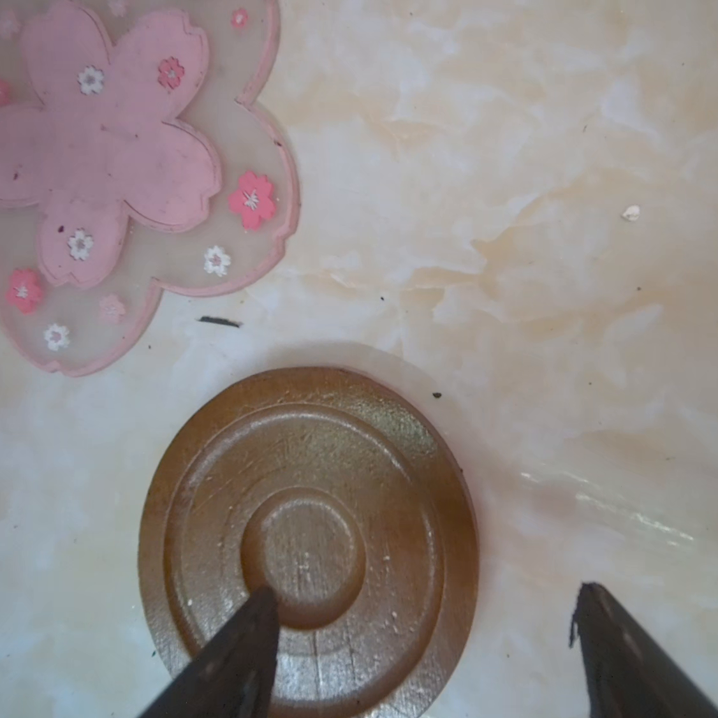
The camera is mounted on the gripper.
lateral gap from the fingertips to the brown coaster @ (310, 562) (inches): left: 1.5
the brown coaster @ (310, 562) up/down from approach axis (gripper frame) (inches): down: 1.0
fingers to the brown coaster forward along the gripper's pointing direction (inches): 1.4
